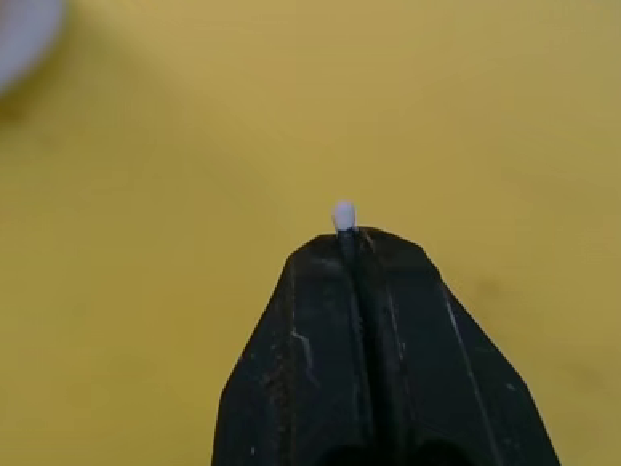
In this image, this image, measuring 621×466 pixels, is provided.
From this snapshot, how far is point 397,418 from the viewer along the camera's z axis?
0.206 feet

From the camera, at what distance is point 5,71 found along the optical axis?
163 millimetres

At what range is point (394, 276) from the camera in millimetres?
78

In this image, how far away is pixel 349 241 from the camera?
93 millimetres

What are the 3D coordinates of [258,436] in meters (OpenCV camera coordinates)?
(-0.005, 0.019, 0.062)

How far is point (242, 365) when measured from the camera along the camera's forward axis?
6.9 centimetres

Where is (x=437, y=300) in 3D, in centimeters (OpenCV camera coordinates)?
(1.5, 0.8, 7.5)

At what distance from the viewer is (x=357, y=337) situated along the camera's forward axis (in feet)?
0.232

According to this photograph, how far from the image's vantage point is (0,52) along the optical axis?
0.537 ft

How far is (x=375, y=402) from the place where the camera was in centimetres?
6.7

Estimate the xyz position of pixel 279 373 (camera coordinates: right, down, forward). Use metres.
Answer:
(-0.003, 0.015, 0.067)

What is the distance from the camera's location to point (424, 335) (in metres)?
0.070
